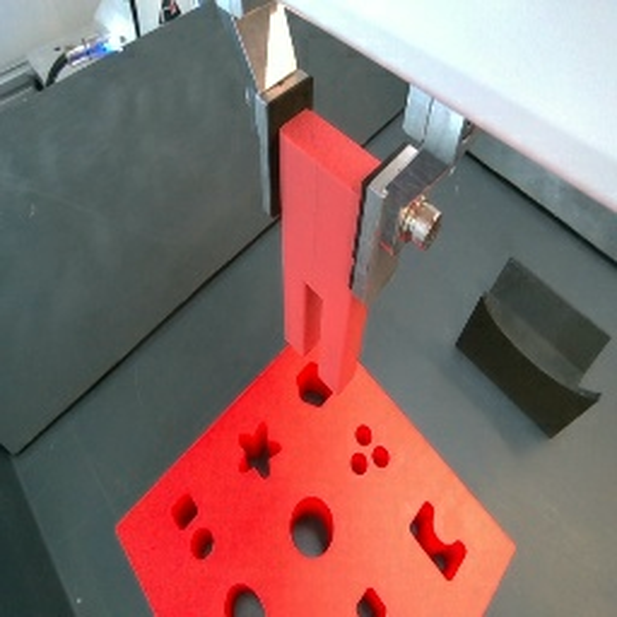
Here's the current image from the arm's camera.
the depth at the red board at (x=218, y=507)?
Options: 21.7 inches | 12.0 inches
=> 12.0 inches
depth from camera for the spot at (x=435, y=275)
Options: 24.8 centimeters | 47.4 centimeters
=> 47.4 centimeters
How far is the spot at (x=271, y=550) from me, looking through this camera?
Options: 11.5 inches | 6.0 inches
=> 11.5 inches
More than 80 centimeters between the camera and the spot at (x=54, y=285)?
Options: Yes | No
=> No
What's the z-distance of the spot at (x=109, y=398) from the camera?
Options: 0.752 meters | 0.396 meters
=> 0.396 meters
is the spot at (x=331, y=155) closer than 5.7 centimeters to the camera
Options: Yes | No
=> No
